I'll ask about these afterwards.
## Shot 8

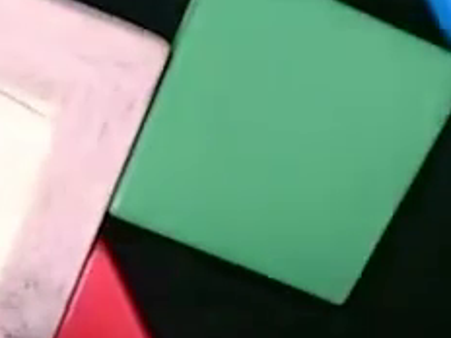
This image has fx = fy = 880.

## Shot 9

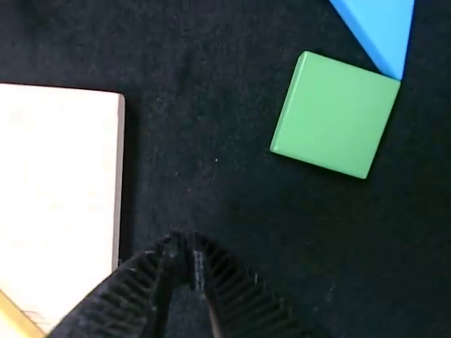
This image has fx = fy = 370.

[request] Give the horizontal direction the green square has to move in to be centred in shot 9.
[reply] Left.
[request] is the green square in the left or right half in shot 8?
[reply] Right.
